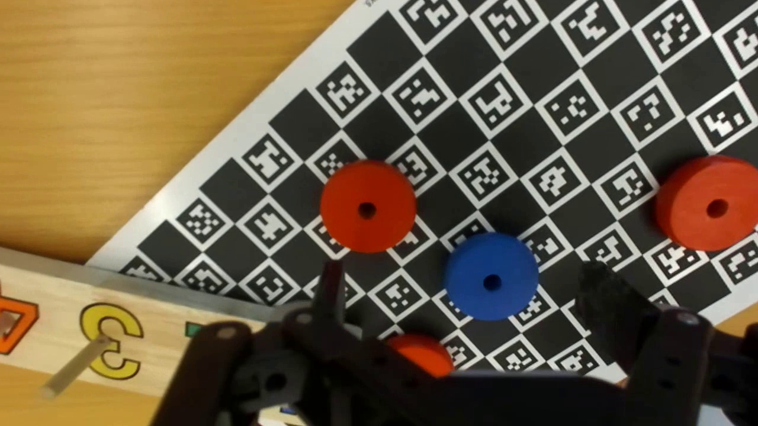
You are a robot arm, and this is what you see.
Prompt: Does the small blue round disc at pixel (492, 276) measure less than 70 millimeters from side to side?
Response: Yes.

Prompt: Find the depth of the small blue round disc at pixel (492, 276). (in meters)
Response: About 0.180 meters.

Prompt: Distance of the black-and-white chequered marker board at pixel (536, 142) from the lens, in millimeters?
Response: About 165 millimeters.

